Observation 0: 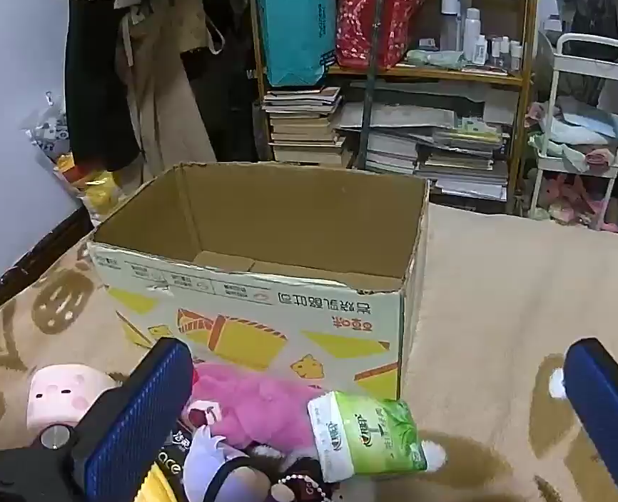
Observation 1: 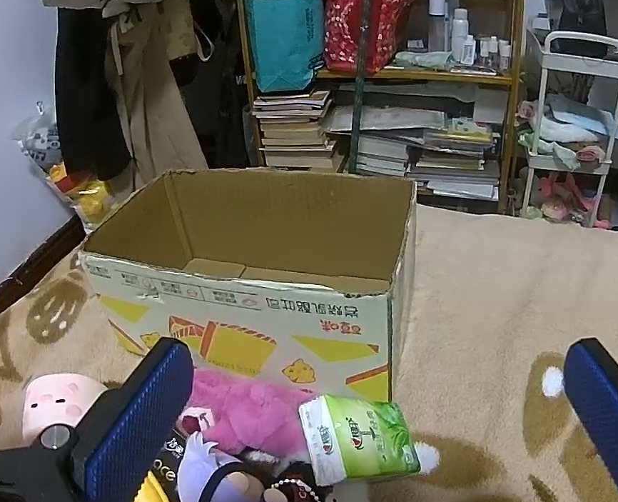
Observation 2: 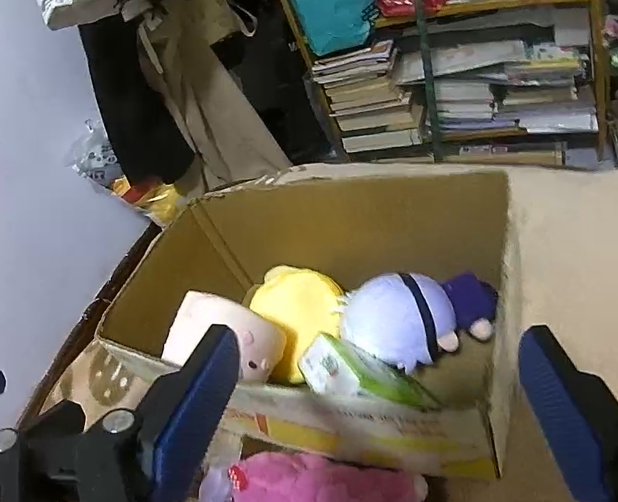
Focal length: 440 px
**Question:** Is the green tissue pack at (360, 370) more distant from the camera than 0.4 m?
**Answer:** Nope

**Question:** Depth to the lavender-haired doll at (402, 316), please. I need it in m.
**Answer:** 0.245 m

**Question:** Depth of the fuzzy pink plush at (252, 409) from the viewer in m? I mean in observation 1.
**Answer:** 0.268 m

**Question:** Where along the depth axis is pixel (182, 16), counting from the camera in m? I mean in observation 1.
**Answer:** 0.996 m

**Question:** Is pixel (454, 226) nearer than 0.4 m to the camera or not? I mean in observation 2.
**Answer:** Yep

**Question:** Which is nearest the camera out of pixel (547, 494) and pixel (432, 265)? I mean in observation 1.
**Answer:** Pixel (547, 494)

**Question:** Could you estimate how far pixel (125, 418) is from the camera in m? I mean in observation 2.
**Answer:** 0.081 m

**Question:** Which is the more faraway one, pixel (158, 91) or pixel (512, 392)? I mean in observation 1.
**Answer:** Pixel (158, 91)

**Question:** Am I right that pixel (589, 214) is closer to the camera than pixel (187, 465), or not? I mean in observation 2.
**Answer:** Nope

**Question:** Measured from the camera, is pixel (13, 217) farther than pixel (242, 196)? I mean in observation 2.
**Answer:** Yep

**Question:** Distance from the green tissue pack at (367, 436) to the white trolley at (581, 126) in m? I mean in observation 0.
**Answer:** 0.876 m

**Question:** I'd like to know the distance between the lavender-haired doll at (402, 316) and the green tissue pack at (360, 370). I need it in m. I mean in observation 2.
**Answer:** 0.051 m

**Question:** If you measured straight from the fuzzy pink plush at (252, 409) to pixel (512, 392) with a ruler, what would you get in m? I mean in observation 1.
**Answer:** 0.193 m

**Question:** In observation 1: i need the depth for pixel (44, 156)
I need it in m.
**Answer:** 1.009 m

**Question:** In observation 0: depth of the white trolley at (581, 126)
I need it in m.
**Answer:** 0.795 m

